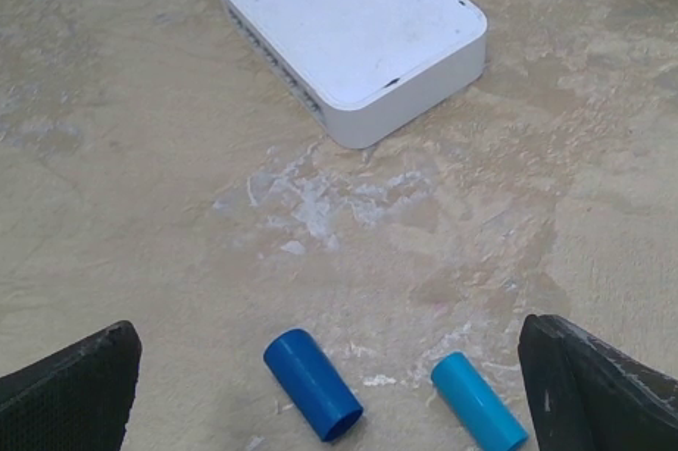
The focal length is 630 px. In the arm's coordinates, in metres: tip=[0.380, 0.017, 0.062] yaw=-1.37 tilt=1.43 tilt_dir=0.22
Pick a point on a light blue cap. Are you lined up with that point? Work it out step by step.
Light blue cap: pixel (478, 406)
Going straight down, the gripper lands at: (363, 392)
Error right in the picture ~ 0.033 m
Error up in the picture ~ -0.008 m
Picture right, in the arm's axes = (cos(yaw), sin(yaw)) = (cos(-1.37), sin(-1.37)) = (0.199, -0.980)
Picture up, in the arm's axes = (-sin(yaw), cos(yaw)) = (0.980, 0.199)
Move = error right * picture right + error up * picture up = 0.033 * (0.199, -0.980) + (-0.008) * (0.980, 0.199) = (-0.001, -0.034) m
Target = tip + move = (0.380, 0.017) + (-0.001, -0.034) = (0.379, -0.017) m
Length of the move = sqrt((-0.001)**2 + (-0.034)**2) = 0.034 m
Lined up (within 0.02 m)? 0.034 >= 0.02, so no
